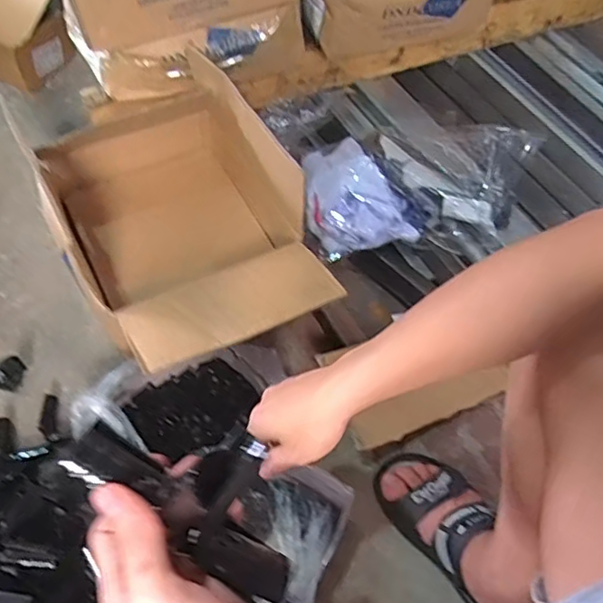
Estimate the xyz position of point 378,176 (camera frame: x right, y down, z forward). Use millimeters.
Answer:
(113, -185, 855)

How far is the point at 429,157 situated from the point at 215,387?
1.569 feet

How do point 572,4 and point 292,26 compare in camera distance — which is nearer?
point 292,26

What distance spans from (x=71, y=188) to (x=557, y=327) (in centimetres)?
75.2

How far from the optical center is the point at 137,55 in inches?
31.44

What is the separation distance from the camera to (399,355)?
1.472 ft

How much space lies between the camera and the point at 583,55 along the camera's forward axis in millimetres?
1134

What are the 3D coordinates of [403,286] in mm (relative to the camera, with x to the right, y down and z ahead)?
(159, -23, 907)

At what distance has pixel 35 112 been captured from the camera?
3.483 feet

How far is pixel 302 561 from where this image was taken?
0.694 meters

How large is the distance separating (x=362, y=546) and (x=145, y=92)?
0.708 metres

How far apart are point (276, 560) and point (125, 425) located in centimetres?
39.7

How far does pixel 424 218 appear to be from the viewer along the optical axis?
889mm

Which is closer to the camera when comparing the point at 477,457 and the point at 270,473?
the point at 270,473

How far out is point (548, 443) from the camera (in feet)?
1.642

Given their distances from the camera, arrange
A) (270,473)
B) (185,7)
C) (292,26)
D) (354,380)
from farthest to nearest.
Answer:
(292,26) → (185,7) → (270,473) → (354,380)

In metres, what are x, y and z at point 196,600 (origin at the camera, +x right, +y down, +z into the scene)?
(-0.045, 0.129, 0.252)

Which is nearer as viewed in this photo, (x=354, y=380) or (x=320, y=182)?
(x=354, y=380)

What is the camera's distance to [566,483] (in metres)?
0.502

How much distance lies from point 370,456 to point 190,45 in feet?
2.024

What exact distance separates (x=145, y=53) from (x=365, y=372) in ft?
1.924

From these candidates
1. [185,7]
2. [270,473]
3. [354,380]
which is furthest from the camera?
[185,7]

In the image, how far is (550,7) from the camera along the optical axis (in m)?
1.125
